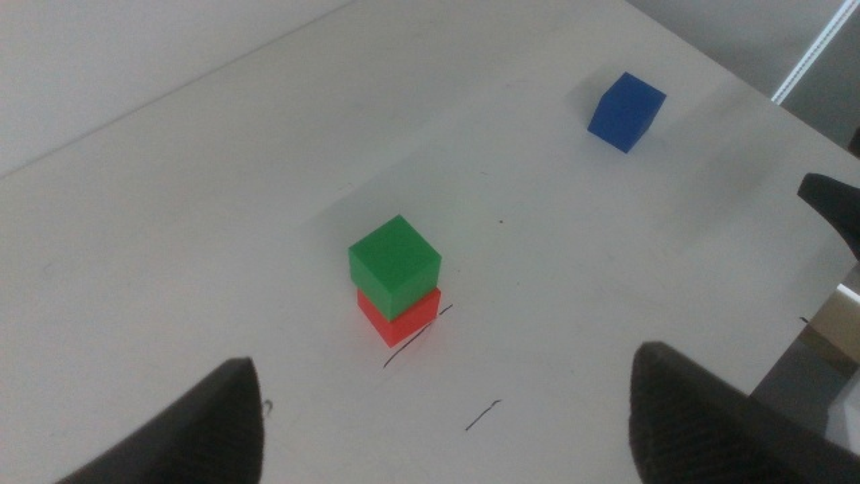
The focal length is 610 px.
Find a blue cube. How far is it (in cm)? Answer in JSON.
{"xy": [632, 101], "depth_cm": 61.5}
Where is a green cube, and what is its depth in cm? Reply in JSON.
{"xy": [395, 262], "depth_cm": 42.5}
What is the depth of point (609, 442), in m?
0.485
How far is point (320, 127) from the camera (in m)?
0.647
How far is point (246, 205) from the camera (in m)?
0.590
